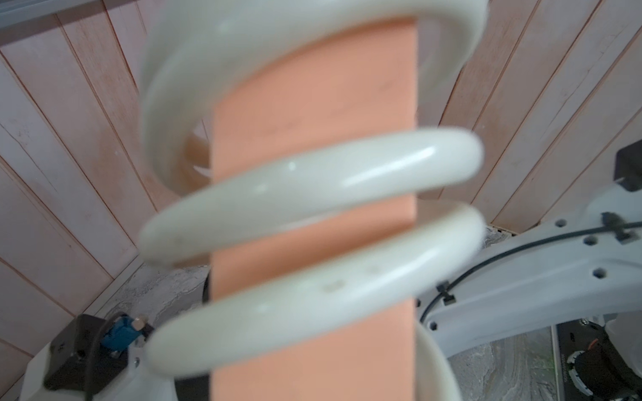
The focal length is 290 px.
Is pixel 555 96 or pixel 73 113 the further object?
pixel 555 96

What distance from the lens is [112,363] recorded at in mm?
156

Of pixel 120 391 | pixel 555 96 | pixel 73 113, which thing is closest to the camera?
pixel 120 391

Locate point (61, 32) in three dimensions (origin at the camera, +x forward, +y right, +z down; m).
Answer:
(0.350, -0.315, -0.189)

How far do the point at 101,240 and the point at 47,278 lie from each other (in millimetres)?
85

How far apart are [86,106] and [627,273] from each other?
0.572 m

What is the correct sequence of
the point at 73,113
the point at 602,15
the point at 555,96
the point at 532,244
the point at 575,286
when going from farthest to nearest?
the point at 555,96 → the point at 602,15 → the point at 73,113 → the point at 532,244 → the point at 575,286

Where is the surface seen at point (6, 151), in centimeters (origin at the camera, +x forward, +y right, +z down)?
(31.8, -36.2, -5.2)

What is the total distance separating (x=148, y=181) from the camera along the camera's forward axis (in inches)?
20.24

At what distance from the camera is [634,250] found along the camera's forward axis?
0.172m

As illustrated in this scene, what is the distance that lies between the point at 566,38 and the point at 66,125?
0.739 metres

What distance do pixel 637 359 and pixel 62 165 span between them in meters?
0.750

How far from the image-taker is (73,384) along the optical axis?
0.479ft

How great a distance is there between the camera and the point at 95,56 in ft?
1.286

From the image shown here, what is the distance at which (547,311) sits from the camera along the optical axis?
18.5 cm

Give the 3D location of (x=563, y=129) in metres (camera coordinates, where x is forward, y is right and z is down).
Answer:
(0.552, 0.438, -0.117)

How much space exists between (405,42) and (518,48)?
1.944 feet

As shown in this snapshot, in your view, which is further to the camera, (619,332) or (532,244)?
(619,332)

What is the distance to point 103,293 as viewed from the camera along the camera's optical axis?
0.462 meters

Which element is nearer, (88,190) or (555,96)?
(88,190)

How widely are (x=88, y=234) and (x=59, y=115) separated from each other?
0.544 feet

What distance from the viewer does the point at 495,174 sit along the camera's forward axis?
25.32 inches

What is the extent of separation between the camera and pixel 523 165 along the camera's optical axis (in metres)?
0.612
